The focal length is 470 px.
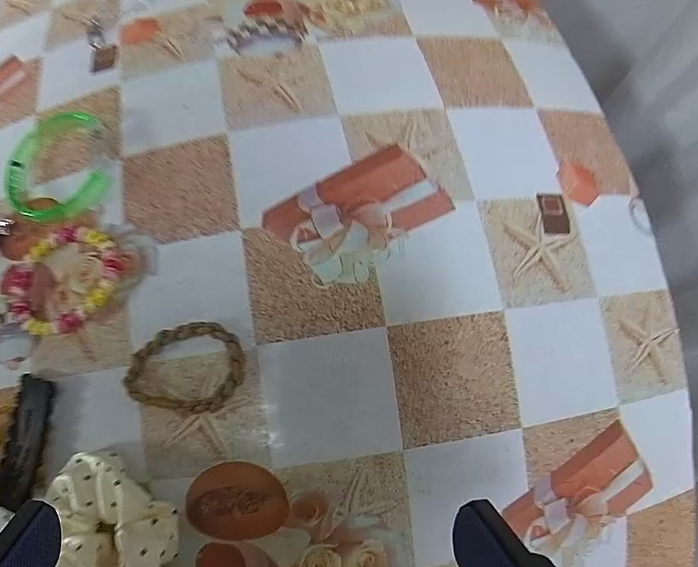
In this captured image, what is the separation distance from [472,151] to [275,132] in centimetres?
11.7

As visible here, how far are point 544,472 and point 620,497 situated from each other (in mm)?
58

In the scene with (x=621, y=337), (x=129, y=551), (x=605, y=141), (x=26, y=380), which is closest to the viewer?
(x=129, y=551)

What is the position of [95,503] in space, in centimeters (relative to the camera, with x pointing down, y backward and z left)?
(10.8, -18.9, 12.5)

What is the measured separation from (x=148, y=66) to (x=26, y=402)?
23.2 cm

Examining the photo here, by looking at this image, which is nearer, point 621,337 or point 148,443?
point 148,443

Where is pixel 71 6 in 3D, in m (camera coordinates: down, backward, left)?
(-0.250, -0.293, 0.210)

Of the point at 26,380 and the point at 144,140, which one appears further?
the point at 144,140

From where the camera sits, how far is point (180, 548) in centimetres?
20.2

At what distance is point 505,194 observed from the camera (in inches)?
10.43

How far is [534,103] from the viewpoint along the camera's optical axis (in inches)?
11.25

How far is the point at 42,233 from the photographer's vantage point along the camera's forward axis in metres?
0.241

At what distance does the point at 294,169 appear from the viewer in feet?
0.849

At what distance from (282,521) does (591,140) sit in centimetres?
30.9

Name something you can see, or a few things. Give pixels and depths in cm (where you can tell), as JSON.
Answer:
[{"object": "braided brown ring", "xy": [187, 366]}, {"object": "cream dotted scrunchie", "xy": [115, 546]}, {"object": "green bangle", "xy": [56, 166]}, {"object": "black hair clip", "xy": [25, 439], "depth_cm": 20.0}]

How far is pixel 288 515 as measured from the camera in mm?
211

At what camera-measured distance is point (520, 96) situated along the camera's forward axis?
0.938 feet

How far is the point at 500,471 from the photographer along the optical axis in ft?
0.733
